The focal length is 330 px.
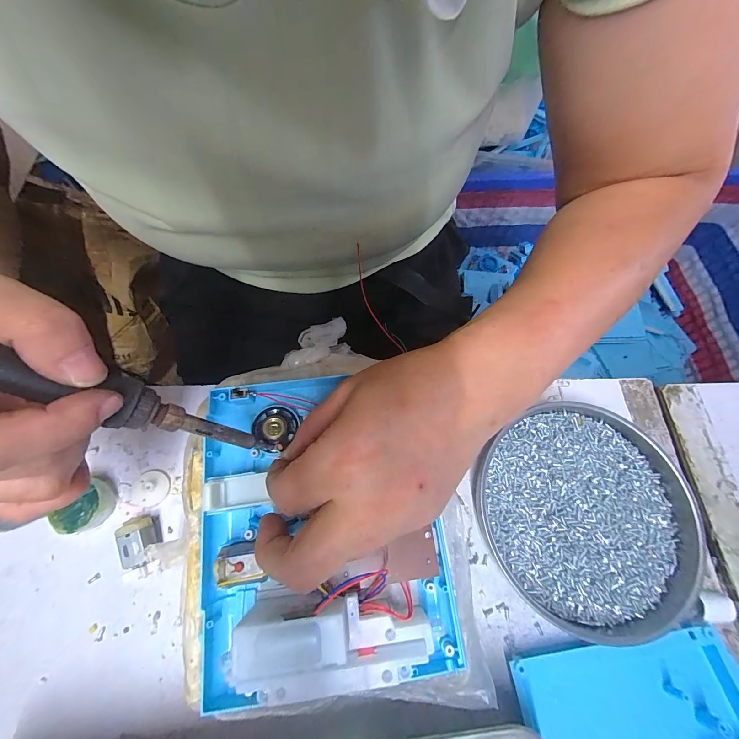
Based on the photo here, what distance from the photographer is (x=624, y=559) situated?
21.1cm

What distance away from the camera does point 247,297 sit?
36.1 centimetres

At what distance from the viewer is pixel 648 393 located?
0.859 ft

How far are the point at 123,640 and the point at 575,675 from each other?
0.895ft

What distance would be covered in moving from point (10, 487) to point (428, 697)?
211mm

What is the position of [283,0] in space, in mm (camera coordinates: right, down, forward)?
(-34, -144, 127)

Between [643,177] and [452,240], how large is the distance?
201 mm

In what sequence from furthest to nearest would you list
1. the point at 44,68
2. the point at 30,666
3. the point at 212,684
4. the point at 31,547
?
the point at 31,547 → the point at 30,666 → the point at 212,684 → the point at 44,68

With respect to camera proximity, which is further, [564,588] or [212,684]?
[564,588]

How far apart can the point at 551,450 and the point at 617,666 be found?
0.419 ft

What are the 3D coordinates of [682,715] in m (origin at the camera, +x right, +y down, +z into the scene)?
(0.177, 0.197, 0.185)

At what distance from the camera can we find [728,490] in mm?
231

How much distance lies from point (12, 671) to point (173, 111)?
31.9 centimetres

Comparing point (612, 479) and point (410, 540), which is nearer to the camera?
point (410, 540)

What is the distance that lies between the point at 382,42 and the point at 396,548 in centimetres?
24.5

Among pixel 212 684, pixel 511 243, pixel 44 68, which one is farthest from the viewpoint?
pixel 511 243

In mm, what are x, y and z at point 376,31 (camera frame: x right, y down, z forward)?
(3, -141, 137)

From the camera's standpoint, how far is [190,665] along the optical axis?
0.543 ft

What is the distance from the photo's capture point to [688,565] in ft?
0.675

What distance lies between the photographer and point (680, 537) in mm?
212

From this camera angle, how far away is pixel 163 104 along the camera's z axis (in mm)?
142

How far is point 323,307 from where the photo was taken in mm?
372

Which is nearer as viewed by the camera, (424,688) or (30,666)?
(424,688)
